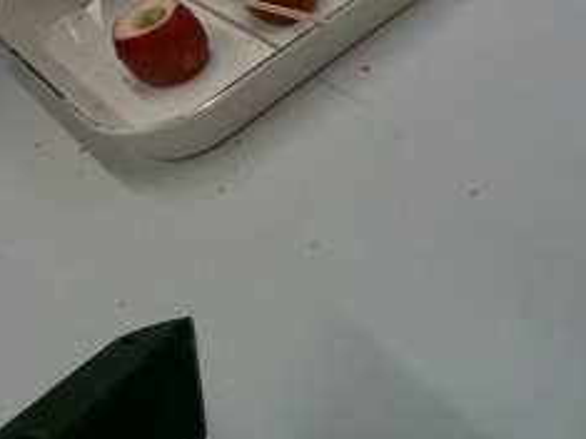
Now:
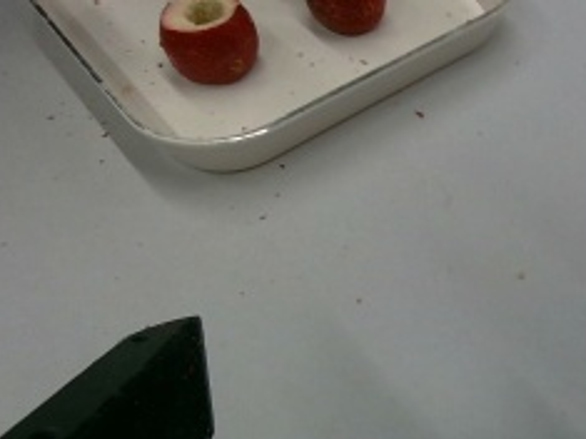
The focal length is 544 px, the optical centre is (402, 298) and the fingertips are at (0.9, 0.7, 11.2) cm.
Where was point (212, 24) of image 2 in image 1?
[155, 25]
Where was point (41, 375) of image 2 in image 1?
[32, 360]
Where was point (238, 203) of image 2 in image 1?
[199, 182]
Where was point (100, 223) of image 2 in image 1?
[80, 223]
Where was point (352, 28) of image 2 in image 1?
[294, 16]
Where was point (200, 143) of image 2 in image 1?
[152, 128]
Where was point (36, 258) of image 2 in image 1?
[27, 263]
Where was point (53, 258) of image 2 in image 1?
[41, 260]
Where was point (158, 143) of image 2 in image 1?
[120, 141]
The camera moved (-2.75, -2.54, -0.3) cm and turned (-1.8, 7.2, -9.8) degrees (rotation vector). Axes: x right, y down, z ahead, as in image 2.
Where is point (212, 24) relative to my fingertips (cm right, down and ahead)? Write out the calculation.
Same point in image 1: (155, 25)
Lens distortion: small
With the camera's turn undone = (155, 25) rotated by (1.8, -7.2, 9.8) degrees = (119, -63)
Shift in x = 119 - 212 = -93 px
Pixels from centre = 119 - 402 = -283 px
Depth = (focal length * move right - pixels from centre * move ahead) / shift = (544 * (-2.75) - (-283) * (-0.3)) / (-93) = (-1496 - 84.9) / (-93) = -1580.9 / (-93) = 17.0 cm
Right of the camera ≈ -6.0 cm
Down from the camera ≈ -8.7 cm
Offset = (right, down, depth) - fingertips = (-6.0, -8.7, 17.0) - (0.9, 0.7, 11.2) = (-6.9, -9.4, 5.8) cm
Between the fingers? no
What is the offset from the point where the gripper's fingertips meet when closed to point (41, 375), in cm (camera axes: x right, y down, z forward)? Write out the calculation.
Same point in image 1: (32, 360)
Lens distortion: small
With the camera's turn undone = (32, 360) rotated by (1.8, -7.2, 9.8) degrees = (-82, 272)
Shift in x = -82 - 41 = -123 px
Pixels from centre = -82 - 402 = -484 px
Depth = (focal length * move right - pixels from centre * move ahead) / shift = (544 * (-2.75) - (-484) * (-0.3)) / (-123) = (-1496 - 145.2) / (-123) = -1641.2 / (-123) = 13.3 cm
Right of the camera = (x - centre x) * depth / focal length = (41 - 402) * 13.3 / 544 = -8.8 cm
Down from the camera = (y - centre y) * depth / focal length = (375 - 298) * 13.3 / 544 = 1.9 cm
Offset = (right, down, depth) - fingertips = (-8.8, 1.9, 13.3) - (0.9, 0.7, 11.2) = (-9.7, 1.2, 2.1) cm
Between the fingers? no
